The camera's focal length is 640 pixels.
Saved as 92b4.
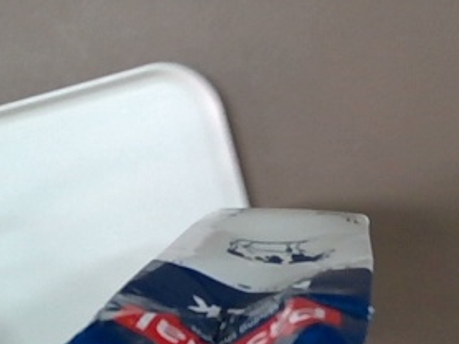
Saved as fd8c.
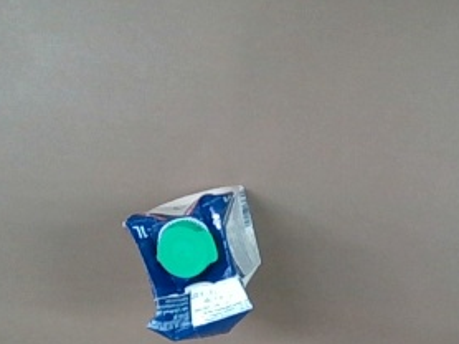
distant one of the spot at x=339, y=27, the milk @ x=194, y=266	the spot at x=339, y=27
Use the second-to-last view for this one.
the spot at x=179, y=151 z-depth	0.367 m
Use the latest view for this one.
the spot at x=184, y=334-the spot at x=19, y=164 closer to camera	the spot at x=184, y=334
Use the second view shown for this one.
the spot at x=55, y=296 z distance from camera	0.567 m
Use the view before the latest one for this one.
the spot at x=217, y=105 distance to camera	0.362 m
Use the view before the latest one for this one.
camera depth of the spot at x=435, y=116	0.363 m
